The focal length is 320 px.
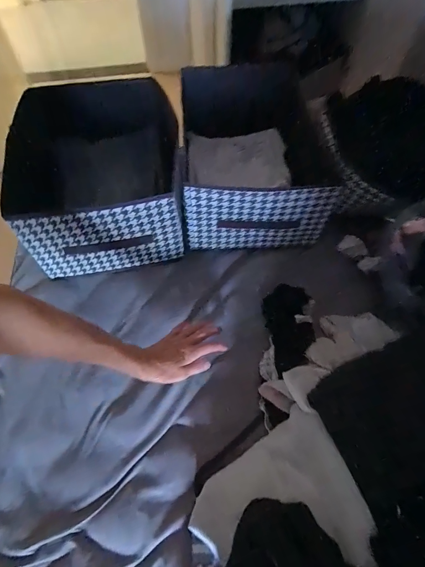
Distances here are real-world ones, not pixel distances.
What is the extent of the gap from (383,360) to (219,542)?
360 mm

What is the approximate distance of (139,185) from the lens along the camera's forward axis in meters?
0.818

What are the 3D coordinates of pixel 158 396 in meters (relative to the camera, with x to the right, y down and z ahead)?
(-0.095, 0.199, 0.558)

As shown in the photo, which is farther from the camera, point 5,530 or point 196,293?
point 196,293

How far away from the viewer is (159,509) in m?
0.483

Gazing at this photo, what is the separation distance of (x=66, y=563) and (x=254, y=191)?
0.635m

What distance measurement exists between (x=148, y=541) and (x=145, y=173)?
0.753 meters

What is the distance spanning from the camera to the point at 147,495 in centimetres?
48.8

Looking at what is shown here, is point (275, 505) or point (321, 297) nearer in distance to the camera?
point (275, 505)

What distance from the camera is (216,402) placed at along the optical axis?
1.846 feet

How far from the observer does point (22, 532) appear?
0.465 meters

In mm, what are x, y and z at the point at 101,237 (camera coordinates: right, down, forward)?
(-207, -86, 593)

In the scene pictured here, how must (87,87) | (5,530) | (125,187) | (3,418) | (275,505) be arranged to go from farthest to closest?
(125,187) → (87,87) → (3,418) → (5,530) → (275,505)

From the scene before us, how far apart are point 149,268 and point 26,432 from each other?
1.218 feet

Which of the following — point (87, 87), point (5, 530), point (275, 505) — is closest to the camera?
point (275, 505)

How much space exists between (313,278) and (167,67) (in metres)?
2.436

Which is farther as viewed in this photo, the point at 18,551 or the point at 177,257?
the point at 177,257

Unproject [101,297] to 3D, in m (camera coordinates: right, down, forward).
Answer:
(-0.230, 0.028, 0.657)

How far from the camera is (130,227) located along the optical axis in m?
0.588

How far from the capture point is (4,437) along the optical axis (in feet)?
1.790

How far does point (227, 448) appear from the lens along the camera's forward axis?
52.0 centimetres

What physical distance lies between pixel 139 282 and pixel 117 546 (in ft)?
1.451

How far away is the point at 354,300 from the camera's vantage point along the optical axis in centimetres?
64.2
